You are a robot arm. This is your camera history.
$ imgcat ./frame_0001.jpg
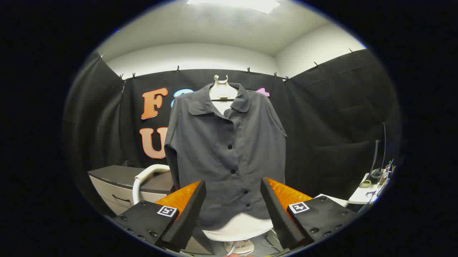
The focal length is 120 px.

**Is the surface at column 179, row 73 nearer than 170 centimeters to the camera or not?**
Yes.

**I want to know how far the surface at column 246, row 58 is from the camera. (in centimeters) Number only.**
163.0

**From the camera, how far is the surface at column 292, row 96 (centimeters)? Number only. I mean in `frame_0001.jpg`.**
126.8

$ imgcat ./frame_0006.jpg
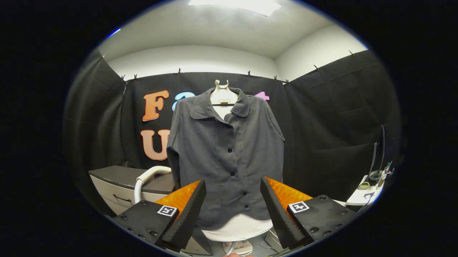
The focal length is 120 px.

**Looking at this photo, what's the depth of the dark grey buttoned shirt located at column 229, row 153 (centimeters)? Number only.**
40.4

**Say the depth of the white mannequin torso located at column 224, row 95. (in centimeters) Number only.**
48.0

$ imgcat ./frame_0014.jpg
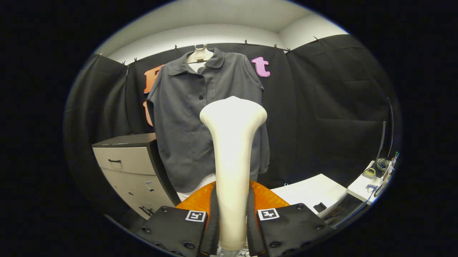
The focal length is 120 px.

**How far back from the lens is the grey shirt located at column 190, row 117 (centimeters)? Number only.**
39.6

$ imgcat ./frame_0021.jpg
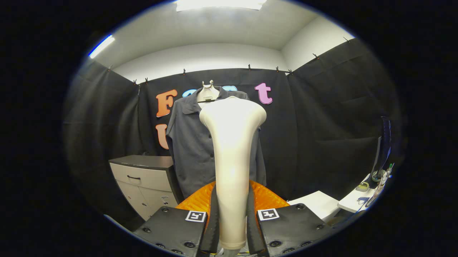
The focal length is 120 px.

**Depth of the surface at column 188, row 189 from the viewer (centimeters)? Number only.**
48.7

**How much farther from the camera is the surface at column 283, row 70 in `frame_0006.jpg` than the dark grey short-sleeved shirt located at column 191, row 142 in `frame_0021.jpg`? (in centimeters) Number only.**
133.9

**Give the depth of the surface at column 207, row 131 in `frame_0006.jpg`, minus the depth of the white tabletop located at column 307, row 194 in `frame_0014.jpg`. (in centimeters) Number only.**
-9.8

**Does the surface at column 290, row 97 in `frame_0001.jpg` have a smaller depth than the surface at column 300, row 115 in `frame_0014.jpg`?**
No.

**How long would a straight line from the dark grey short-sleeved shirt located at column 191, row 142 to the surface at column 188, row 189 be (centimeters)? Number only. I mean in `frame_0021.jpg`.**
26.9

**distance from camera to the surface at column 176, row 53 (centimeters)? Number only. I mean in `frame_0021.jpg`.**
131.4

